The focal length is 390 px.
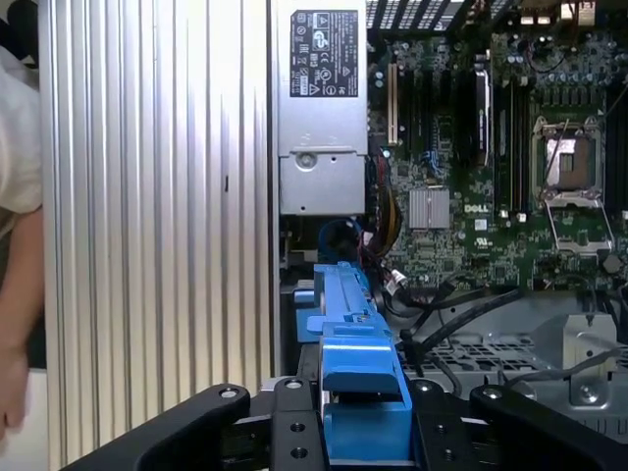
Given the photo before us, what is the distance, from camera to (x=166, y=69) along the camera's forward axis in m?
0.448

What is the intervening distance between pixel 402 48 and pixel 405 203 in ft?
0.549

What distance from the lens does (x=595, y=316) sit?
35.1cm

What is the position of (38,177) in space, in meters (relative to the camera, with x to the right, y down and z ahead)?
(-0.351, -0.080, 0.488)

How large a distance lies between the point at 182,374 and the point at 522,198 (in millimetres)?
431

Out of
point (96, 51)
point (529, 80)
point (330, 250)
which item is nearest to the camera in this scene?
point (330, 250)

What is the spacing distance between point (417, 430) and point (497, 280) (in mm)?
384

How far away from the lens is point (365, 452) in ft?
0.325

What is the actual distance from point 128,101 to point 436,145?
35.6 centimetres

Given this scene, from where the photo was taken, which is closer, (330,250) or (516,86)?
(330,250)

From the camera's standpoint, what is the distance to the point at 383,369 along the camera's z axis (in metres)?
0.103

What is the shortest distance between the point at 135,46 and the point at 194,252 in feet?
0.818

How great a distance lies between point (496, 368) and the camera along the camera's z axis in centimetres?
36.4

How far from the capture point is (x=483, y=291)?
438 mm

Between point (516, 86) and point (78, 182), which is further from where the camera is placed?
point (78, 182)

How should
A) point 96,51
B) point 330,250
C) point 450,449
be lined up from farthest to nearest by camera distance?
point 96,51, point 330,250, point 450,449

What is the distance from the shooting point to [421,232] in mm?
429

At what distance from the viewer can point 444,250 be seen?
43.1cm

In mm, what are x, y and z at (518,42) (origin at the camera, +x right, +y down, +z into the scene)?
(218, -211, 411)

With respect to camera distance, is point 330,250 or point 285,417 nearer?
point 285,417

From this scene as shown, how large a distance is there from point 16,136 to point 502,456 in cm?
59.2

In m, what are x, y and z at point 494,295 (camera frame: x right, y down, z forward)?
(0.204, 0.064, 0.439)

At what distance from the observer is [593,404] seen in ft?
1.163
